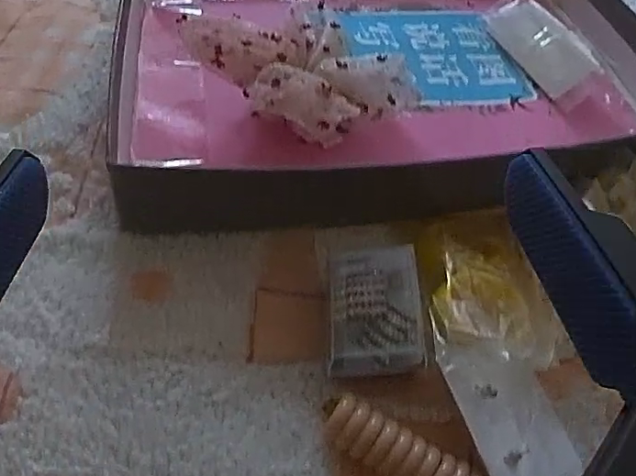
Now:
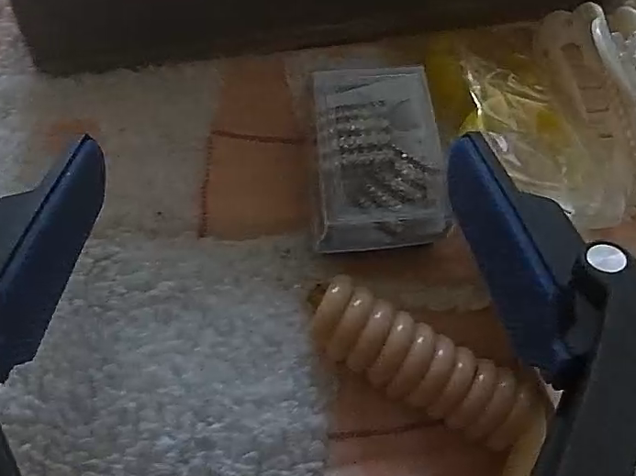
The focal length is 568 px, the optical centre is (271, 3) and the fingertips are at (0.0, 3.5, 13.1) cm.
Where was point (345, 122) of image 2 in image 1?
[353, 286]
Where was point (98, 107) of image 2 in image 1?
[171, 262]
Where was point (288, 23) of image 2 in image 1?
[320, 211]
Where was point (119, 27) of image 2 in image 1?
[197, 212]
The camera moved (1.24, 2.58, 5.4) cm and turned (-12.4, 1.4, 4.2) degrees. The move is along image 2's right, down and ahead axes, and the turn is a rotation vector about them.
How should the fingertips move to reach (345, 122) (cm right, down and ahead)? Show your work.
Same point in image 1: (353, 286)
Lens distortion: too large to triangulate
Estimated depth ≈ 12.9 cm
Right of the camera = (x - centre x) · depth / focal length = (345 - 271) · 12.9 / 568 = 1.7 cm
Down from the camera = (y - centre y) · depth / focal length = (122 - 3) · 12.9 / 568 = 2.7 cm
Offset = (right, down, depth) - fingertips = (1.7, 2.7, 12.9) - (0.0, 3.5, 13.1) = (1.7, -0.8, -0.2) cm
Would closing now pinch that exact spot? yes
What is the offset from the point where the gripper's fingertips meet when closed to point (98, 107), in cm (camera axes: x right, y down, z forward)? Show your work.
Same point in image 1: (171, 262)
Lens distortion: noticeable, but triangulation still works here
Without the rotation = (171, 262) rotated by (12.4, -1.4, -4.2) degrees = (178, 132)
Disparity in x = 178 - 98 = 80 px
Pixels from centre = 178 - 271 = -93 px
Depth = (focal length · move right - pixels from centre · move ahead) / disparity = (568 · 1.24 - (-93) · 5.4) / 80 = (704.32 - (-502.2)) / 80 = 1206.52 / 80 = 15.1 cm
Right of the camera ≈ -4.8 cm
Down from the camera ≈ 2.9 cm
Offset = (right, down, depth) - fingertips = (-4.8, 2.9, 15.1) - (0.0, 3.5, 13.1) = (-4.8, -0.6, 2.0) cm
Would closing now pinch that exact spot? no
